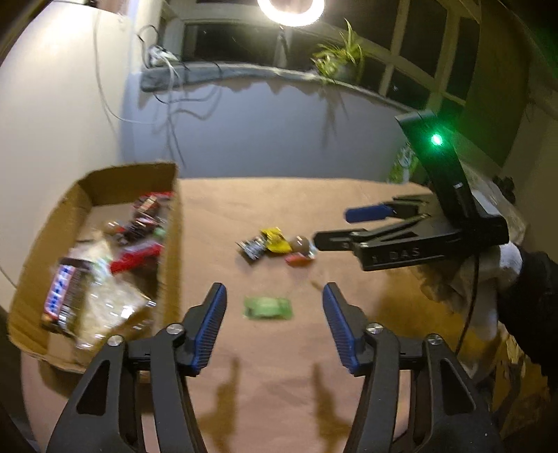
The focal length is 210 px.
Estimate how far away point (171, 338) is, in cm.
6.8
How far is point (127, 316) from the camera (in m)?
0.131
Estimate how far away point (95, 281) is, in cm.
13.6
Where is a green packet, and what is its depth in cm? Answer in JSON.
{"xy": [268, 308], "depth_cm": 19.9}
